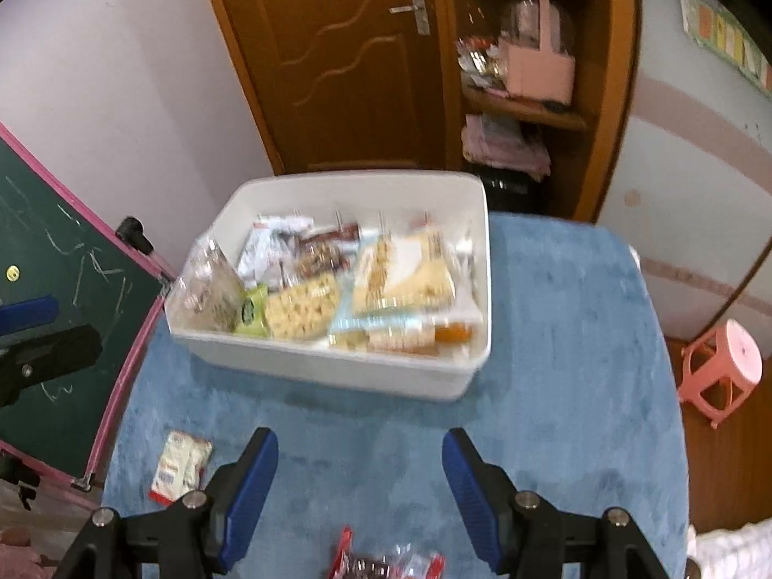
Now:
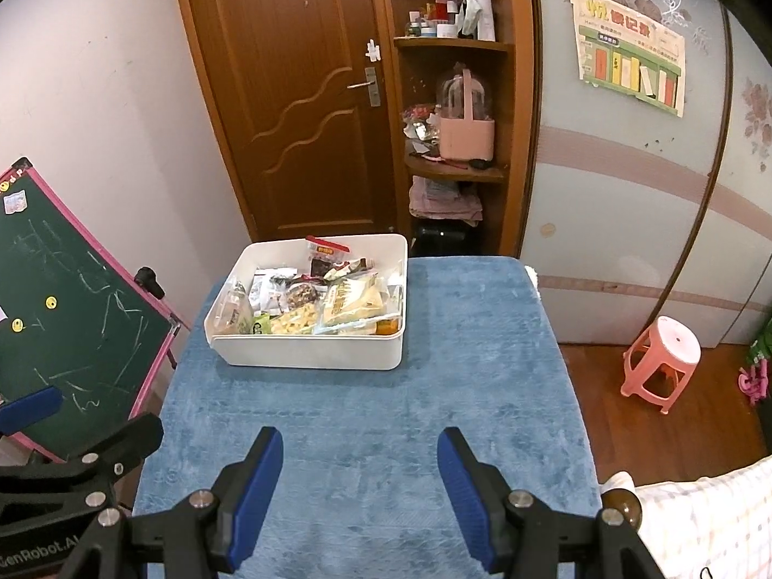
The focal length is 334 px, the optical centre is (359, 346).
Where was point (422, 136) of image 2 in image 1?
[482, 69]
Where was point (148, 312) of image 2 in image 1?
[132, 272]
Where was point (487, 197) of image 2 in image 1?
[557, 148]
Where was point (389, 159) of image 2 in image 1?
[440, 95]
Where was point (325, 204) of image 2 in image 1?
[362, 143]
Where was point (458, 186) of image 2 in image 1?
[522, 131]
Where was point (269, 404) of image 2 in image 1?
hidden
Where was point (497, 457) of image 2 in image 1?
hidden
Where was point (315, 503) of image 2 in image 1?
out of view
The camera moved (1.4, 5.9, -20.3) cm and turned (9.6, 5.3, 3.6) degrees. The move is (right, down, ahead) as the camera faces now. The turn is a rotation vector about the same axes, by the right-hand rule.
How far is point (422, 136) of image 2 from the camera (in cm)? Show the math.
In image 1: (482, 69)
Lens distortion: too large to triangulate
Estimated depth ≈ 107.1 cm
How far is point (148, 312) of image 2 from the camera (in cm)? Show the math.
In image 1: (132, 272)
Lens distortion: too large to triangulate
Estimated depth ≈ 76.0 cm
